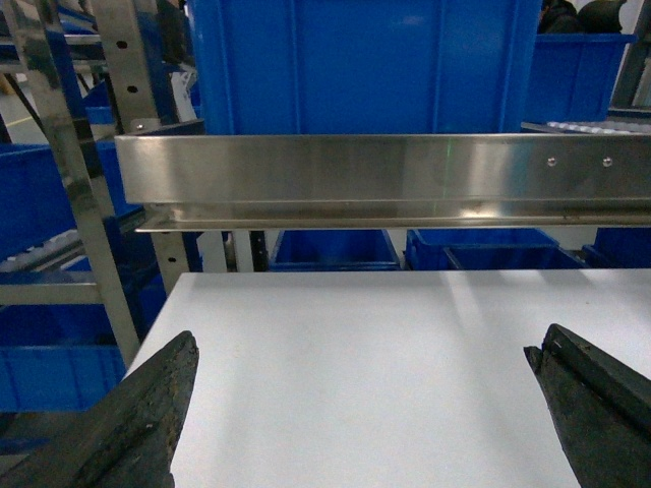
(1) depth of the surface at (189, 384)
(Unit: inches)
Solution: I'd say 3.8 inches.
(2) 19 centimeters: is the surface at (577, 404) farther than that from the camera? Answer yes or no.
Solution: No
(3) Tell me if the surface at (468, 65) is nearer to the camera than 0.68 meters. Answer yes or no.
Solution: Yes
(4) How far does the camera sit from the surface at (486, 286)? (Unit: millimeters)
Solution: It's 507 millimeters away.
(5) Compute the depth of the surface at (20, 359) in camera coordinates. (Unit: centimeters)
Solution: 85.6 centimeters.
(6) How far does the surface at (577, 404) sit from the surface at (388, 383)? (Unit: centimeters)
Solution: 30.0 centimeters or so.
